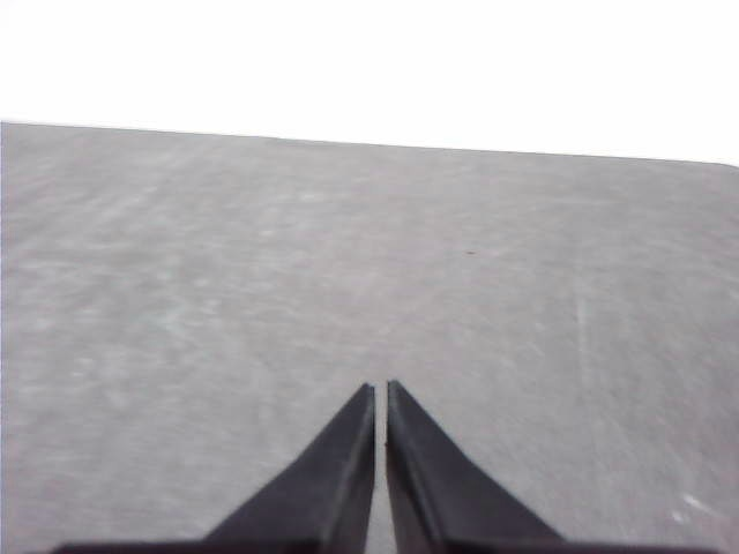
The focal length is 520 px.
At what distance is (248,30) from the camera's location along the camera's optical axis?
25.74 inches

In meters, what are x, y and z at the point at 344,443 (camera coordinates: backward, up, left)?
(-0.093, -0.030, 0.006)

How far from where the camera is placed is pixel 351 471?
0.084 metres

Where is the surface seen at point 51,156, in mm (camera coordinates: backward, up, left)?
(-636, 145, 398)

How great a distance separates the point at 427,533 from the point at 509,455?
224 mm

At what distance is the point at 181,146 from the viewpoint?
0.685 metres

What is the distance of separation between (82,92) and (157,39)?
142 mm

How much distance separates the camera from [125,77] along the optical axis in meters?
0.702

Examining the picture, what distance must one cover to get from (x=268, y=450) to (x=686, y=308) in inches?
12.77

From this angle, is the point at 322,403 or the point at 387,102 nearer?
the point at 322,403

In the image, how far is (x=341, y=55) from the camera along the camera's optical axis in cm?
65.8

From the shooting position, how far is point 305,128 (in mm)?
713

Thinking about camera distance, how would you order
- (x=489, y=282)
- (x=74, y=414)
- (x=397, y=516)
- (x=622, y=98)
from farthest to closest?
(x=622, y=98) > (x=489, y=282) > (x=74, y=414) > (x=397, y=516)

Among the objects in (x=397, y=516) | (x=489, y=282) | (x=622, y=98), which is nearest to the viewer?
(x=397, y=516)

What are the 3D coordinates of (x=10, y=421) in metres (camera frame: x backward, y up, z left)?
(-0.285, -0.080, 0.201)

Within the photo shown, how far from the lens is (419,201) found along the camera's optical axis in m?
0.559

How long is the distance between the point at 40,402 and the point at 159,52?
0.533m

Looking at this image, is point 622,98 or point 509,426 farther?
point 622,98

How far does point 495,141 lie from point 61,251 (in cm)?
51.7

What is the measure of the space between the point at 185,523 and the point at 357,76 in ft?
1.866

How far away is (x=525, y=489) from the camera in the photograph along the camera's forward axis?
10.21 inches

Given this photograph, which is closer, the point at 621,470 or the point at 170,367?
the point at 621,470

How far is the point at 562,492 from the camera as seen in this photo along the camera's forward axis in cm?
25.9
